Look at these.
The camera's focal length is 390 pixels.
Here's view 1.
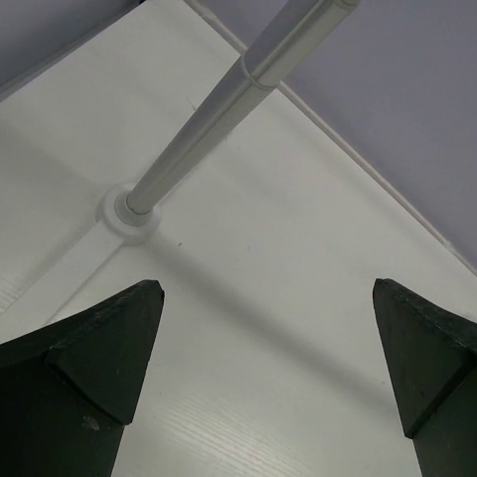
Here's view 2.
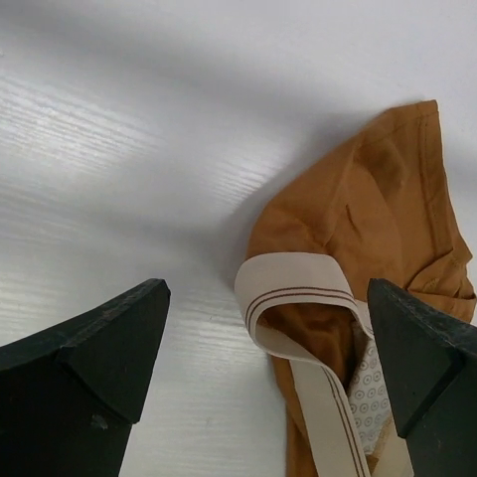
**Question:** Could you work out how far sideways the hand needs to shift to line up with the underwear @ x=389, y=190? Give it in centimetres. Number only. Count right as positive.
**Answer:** +7.5

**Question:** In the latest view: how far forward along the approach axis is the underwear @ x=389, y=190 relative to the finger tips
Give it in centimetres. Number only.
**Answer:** 10.3

